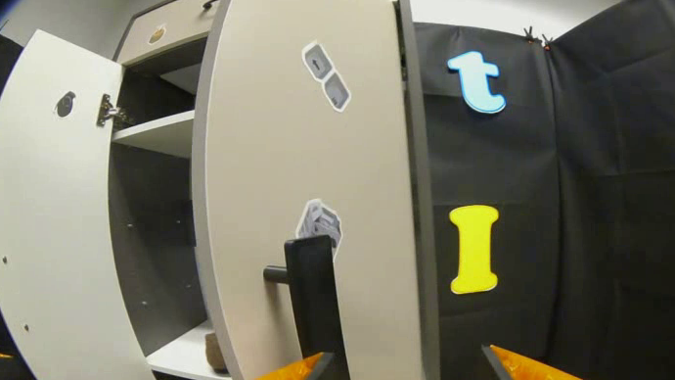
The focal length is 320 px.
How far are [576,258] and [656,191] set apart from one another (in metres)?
0.405

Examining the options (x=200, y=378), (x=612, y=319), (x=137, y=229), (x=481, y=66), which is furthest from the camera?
(x=481, y=66)

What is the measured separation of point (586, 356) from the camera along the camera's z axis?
0.646 metres

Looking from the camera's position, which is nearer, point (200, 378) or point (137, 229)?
point (200, 378)

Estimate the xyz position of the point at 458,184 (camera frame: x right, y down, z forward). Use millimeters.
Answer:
(374, -23, 924)

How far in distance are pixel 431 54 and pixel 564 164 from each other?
2.093 feet

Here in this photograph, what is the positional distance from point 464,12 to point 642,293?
4.259 ft

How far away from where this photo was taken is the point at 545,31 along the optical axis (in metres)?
0.961

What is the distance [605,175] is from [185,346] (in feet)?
3.905

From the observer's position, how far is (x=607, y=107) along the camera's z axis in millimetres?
647

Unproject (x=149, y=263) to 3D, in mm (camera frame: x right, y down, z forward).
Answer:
(-374, 148, 515)

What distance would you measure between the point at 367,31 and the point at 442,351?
1.044 meters

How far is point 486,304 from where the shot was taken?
88.4cm

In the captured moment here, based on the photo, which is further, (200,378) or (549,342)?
(549,342)

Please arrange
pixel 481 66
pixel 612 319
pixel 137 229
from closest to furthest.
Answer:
1. pixel 137 229
2. pixel 612 319
3. pixel 481 66

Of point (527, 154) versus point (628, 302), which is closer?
point (628, 302)

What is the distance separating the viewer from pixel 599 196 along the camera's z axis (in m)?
0.702

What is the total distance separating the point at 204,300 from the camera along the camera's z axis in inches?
27.52

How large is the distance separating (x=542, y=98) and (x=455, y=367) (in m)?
1.155

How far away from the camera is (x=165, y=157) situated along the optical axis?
2.009ft

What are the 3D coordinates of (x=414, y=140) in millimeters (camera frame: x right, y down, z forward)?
(85, -65, 343)

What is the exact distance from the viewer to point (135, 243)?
0.486m

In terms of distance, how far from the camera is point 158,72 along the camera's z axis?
502 mm
